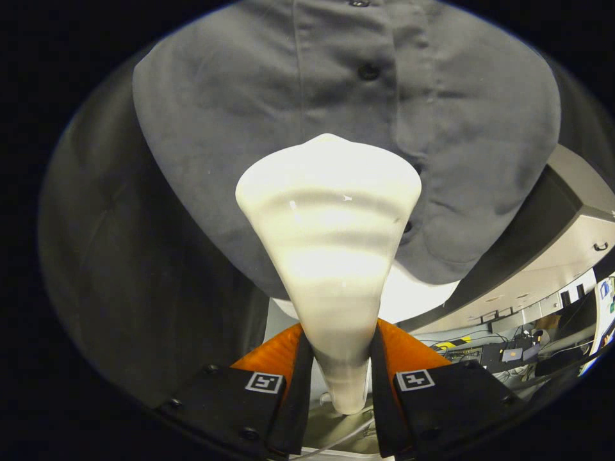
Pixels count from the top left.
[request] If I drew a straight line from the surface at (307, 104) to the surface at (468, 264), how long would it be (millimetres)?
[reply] 316 mm
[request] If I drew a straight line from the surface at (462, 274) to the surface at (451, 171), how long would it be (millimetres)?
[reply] 196 mm
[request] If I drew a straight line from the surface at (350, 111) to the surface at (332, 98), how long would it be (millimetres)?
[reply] 19 mm
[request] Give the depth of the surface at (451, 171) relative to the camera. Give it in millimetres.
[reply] 162 mm
